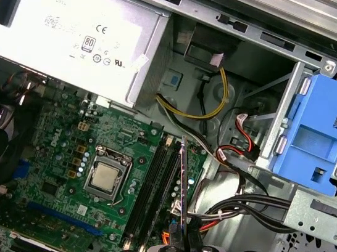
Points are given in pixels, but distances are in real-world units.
<question>how far away is the point at (329, 236) from the point at (84, 235)
Tell me briefly.</question>
<answer>Straight line: 0.265 m.</answer>
<question>How far away from the viewer does the point at (84, 235) sit? Answer in a sentence.</question>
<answer>That's 0.302 m.</answer>
<question>How far away does the point at (228, 187) sit from the point where this was shot? Answer in a sentence.</question>
<answer>The point at (228, 187) sits about 0.346 m away.</answer>
<question>is the camera less than 0.38 m away from the point at (55, 59)</question>
<answer>yes</answer>
